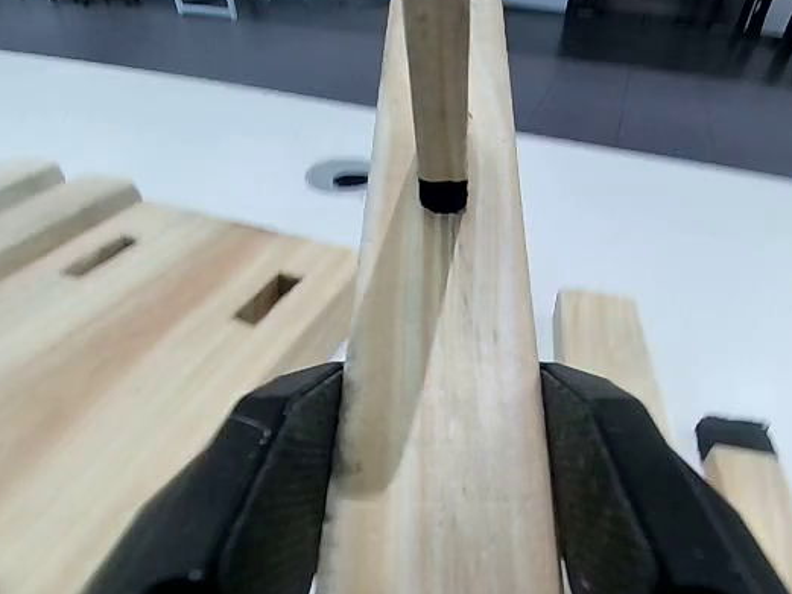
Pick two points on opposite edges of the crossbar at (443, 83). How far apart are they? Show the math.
True size ≈ 1.1 cm
Endpoints: (411, 83), (467, 83)
Size in the image = 467 − 411 = 56 px
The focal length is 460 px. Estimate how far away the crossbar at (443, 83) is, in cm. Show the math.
Distance from the camera = focal length × true size / size in the image = 460 × 1.1 / 56 = 9.0 cm
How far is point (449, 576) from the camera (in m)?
0.079
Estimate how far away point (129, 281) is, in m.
0.200
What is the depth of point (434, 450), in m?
0.089
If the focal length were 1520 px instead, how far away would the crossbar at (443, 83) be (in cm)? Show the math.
Distance from the camera = focal length × true size / size in the image = 1520 × 1.1 / 56 = 29.9 cm
